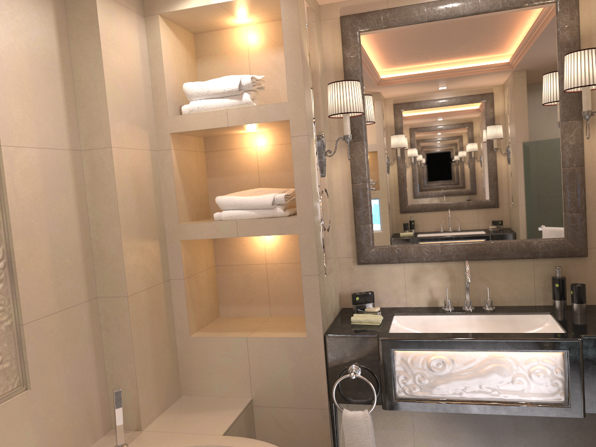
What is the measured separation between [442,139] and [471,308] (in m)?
0.87

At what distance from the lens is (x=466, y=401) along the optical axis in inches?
87.5

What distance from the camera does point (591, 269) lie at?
2532 millimetres

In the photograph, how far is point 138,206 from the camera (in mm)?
2336

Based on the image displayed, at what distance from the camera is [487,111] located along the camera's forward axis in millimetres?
2565

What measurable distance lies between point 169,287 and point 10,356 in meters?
0.85

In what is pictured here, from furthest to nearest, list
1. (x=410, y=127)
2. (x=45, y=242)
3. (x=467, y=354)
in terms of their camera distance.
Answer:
(x=410, y=127) → (x=467, y=354) → (x=45, y=242)

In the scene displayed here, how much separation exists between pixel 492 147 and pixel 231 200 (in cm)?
132

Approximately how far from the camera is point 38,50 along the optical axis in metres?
2.00

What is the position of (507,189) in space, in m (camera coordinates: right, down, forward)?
(1.05, -0.17, 2.58)

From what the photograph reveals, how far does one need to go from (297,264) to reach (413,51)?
1.26 meters

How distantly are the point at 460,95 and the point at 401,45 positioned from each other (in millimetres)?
393

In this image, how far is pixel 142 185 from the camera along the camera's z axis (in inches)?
93.6

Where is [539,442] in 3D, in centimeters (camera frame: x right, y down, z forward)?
(121, 110, 260)

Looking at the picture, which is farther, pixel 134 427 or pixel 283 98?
pixel 283 98

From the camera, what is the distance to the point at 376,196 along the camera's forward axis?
108 inches

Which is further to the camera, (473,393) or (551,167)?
(551,167)

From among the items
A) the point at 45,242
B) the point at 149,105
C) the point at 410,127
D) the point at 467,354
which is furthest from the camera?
the point at 410,127

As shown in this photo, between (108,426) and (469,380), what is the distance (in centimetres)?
159

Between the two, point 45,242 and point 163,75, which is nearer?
point 45,242

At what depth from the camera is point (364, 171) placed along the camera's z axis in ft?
8.97

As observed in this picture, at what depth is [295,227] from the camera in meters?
2.38

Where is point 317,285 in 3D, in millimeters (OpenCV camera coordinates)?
(90, 286, 2381)
